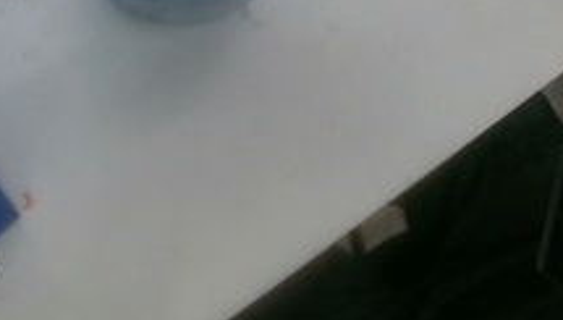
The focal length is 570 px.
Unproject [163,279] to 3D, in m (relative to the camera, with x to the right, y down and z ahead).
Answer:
(-0.080, 0.080, 0.380)

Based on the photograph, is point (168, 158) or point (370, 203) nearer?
point (168, 158)

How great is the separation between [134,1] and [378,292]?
36.5cm

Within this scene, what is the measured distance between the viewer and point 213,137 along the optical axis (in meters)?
0.377

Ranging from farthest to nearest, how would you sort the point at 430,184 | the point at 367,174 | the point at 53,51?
1. the point at 430,184
2. the point at 367,174
3. the point at 53,51

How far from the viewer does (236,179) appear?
384 mm

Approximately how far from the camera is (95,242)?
366 mm

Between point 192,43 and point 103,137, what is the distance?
0.278 ft

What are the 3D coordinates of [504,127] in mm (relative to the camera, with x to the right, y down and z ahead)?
(204, -31, 559)

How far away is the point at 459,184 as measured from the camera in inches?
22.28

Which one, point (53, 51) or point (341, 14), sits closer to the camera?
point (53, 51)

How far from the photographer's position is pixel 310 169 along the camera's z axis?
0.395 metres

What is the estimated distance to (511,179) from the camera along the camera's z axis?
553 mm

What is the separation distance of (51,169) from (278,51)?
0.169 meters

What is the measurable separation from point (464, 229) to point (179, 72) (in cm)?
33.5

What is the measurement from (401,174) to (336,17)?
118 mm

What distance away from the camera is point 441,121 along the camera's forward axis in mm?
414

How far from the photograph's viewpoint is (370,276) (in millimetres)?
584

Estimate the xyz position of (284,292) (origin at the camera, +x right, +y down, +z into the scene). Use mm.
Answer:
(0, 128, 564)

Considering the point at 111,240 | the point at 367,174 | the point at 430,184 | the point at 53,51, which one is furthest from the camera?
the point at 430,184

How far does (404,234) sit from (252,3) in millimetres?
347

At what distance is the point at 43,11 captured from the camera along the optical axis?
34.1 cm
